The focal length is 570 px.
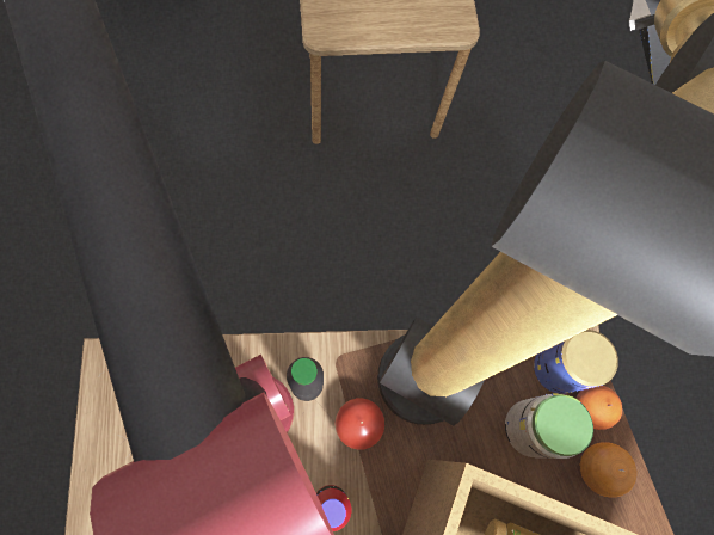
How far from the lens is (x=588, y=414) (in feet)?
2.34

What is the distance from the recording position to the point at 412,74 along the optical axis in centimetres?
192.2

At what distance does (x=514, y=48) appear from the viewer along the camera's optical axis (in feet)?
6.49

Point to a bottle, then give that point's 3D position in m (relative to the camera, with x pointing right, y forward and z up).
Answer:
(306, 379), at (-0.060, 0.675, -0.132)

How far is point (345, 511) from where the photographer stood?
676 millimetres

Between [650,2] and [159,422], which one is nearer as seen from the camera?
[159,422]

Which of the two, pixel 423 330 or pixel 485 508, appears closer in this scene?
pixel 423 330

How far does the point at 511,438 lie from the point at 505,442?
0.02 m

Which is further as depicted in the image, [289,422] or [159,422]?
[289,422]

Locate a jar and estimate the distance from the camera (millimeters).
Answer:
(549, 426), 707 millimeters

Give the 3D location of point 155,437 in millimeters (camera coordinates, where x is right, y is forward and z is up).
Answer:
(-88, 249, -74)

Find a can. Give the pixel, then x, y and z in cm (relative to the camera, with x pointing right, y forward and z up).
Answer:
(577, 363), at (28.3, 74.1, -12.3)

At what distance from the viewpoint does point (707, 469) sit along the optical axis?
5.228ft

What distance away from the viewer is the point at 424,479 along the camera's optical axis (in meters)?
0.77

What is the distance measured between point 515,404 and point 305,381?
0.33 meters

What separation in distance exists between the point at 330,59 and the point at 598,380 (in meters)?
1.51

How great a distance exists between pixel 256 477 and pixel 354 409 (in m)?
0.54

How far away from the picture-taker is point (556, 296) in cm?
31.4

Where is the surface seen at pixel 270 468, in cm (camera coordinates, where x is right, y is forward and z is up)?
(-3.5, 23.2, -8.2)

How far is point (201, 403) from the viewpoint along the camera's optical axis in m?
0.26
